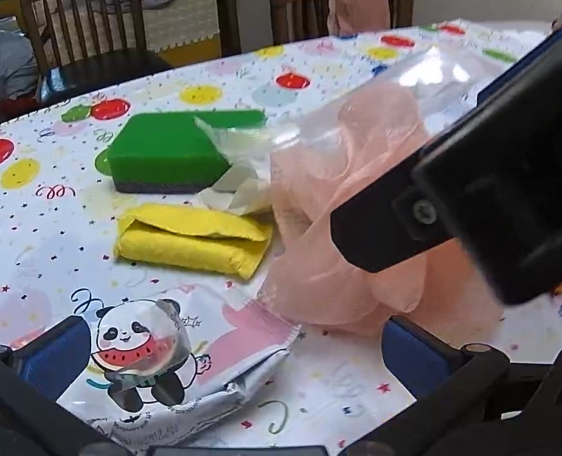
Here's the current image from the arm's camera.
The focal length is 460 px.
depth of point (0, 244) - 27.1 cm
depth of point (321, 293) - 18.8 cm
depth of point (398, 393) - 19.4 cm
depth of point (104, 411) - 15.4 cm
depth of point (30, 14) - 128.9 cm
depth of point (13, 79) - 192.3 cm
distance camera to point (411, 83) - 18.7 cm
